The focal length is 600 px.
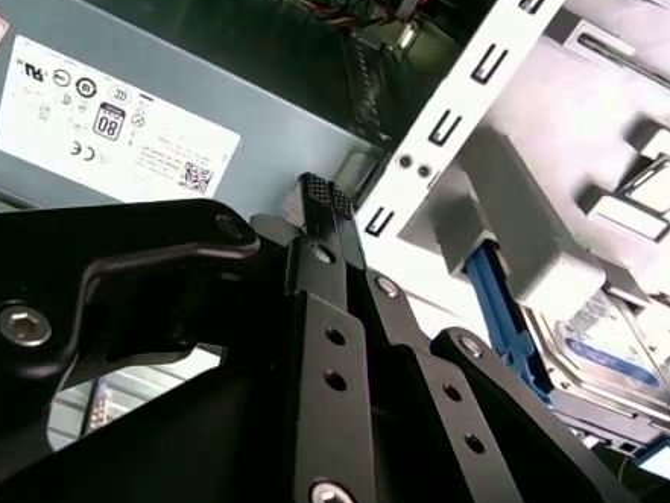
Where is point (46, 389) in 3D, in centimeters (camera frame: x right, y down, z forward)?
(-3.4, 1.6, 6.8)

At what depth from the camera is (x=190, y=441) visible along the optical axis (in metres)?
0.073

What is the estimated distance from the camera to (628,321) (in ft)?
1.217

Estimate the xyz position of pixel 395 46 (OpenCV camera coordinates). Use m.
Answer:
(0.030, -0.102, 0.303)

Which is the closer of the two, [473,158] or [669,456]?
[669,456]

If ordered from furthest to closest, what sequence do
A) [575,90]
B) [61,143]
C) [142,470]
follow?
[575,90] > [61,143] > [142,470]

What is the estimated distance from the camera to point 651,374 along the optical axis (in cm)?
32.8

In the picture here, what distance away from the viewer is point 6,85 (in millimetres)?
188

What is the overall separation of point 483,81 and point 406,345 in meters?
0.102

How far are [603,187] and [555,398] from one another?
6.69 inches

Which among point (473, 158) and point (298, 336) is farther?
point (473, 158)

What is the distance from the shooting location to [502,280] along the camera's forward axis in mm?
342

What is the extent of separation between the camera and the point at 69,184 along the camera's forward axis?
20.8 centimetres

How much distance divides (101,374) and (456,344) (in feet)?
0.216

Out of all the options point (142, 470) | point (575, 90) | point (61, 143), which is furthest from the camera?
point (575, 90)

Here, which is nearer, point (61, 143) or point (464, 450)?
point (464, 450)

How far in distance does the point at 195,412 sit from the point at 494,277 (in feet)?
0.942

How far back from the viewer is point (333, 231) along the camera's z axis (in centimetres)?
14.3

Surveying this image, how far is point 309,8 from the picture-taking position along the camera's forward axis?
307 millimetres

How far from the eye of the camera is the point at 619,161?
14.99 inches

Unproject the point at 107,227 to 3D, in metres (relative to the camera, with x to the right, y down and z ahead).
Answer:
(-0.037, -0.004, 0.094)

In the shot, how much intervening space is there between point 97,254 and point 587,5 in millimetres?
323
